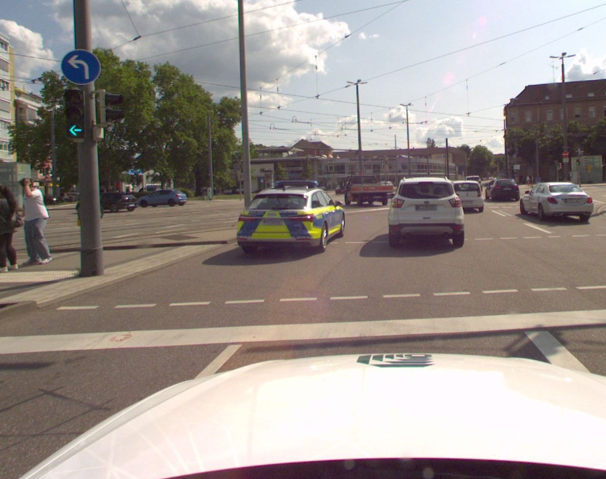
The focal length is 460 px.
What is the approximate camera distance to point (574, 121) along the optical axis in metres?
70.3

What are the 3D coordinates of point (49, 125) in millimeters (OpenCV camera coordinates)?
(-30138, -14132, 61471)

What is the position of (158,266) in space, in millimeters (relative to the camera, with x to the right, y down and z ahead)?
(-2566, 451, 9359)

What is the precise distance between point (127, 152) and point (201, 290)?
66620mm

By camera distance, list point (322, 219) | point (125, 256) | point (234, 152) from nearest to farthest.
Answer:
point (322, 219) < point (125, 256) < point (234, 152)

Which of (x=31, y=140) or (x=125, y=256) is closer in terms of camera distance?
(x=125, y=256)

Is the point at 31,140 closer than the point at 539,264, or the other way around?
the point at 539,264

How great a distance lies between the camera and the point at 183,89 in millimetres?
69703

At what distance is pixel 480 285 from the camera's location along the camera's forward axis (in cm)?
643

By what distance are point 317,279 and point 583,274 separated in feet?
14.1

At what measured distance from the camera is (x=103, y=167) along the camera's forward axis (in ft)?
222

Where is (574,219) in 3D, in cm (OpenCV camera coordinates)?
(1024, -65, 1579)

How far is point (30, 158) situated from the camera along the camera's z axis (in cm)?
5896

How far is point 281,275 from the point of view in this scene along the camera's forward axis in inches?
313

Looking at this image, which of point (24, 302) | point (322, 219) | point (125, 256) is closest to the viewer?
point (24, 302)

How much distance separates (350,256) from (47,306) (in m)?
5.07

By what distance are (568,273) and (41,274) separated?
9.23m

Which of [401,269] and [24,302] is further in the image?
[401,269]

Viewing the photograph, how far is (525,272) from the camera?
7160mm

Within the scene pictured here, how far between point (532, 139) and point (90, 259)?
7738 cm

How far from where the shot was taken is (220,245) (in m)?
12.1

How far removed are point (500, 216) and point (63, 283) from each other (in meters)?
15.3

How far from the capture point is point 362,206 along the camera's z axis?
27588 millimetres
